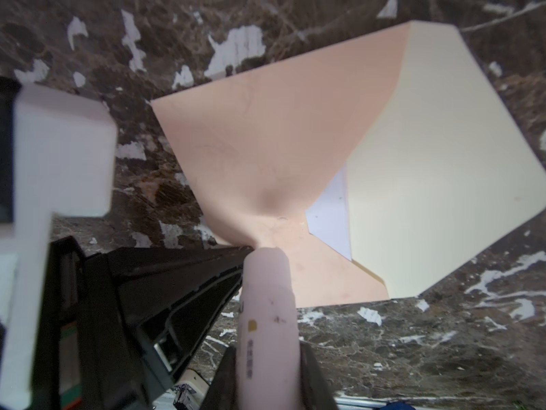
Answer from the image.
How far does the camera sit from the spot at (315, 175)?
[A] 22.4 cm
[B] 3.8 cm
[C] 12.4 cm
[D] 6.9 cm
[C] 12.4 cm
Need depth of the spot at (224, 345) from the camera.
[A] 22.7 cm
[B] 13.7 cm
[A] 22.7 cm
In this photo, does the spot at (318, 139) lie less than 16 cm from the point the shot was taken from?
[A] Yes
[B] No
[A] Yes
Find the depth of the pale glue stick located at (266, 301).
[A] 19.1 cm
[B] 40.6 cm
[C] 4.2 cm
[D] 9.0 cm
[D] 9.0 cm
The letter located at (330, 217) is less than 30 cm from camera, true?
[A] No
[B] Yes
[B] Yes
